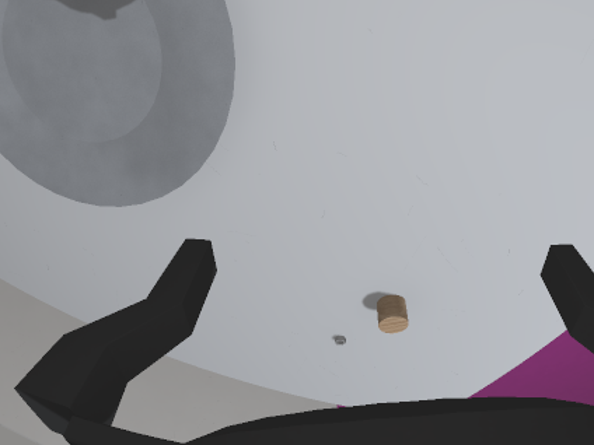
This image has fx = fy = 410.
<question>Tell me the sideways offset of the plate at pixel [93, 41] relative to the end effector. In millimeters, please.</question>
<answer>left: 163</answer>
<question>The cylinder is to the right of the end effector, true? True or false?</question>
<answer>True.</answer>
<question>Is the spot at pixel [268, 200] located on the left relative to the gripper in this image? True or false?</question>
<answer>True.</answer>
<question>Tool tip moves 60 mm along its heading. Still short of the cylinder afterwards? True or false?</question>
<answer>True.</answer>
